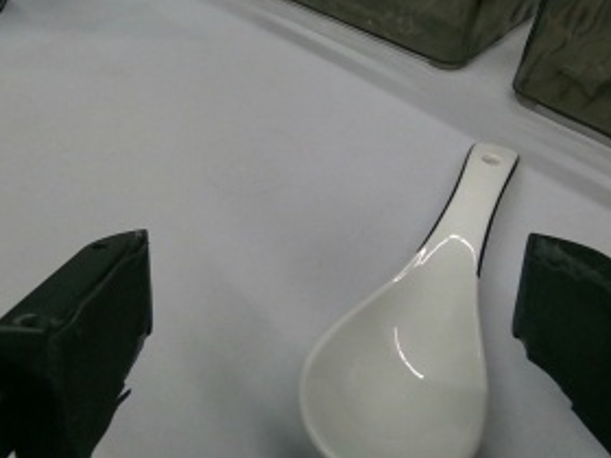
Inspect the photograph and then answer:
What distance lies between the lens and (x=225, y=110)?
0.210m

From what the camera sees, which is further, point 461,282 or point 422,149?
point 422,149

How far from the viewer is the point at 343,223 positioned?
16.5 centimetres

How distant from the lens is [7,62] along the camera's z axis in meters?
0.249

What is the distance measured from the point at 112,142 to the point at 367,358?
0.473 ft

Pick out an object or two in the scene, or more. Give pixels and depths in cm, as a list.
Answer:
- white ceramic spoon [413,360]: 12.1 cm

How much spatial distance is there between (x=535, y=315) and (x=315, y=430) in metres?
0.050

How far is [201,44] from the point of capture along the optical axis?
248mm

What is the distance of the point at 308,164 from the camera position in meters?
0.185

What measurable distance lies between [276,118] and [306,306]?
0.094 metres

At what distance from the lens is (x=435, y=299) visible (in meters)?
0.132

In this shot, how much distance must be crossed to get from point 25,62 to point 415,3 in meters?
0.205

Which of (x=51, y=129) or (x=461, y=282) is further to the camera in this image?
(x=51, y=129)

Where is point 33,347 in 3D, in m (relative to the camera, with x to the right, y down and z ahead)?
(-0.034, 0.015, 0.057)

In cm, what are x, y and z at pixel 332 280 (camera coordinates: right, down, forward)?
(0.8, 1.6, 15.1)

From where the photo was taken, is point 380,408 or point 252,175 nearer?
point 380,408

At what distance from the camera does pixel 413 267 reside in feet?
0.456

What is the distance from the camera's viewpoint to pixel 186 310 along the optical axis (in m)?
0.146
